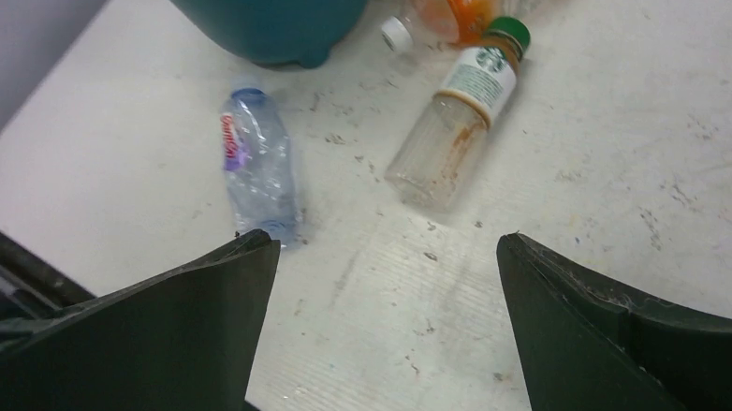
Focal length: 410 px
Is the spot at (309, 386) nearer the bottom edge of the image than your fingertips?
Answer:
Yes
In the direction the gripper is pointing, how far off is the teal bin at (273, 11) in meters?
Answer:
About 0.264 m
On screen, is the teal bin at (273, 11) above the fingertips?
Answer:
Yes
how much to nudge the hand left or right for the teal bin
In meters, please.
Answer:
Left: 0.101 m
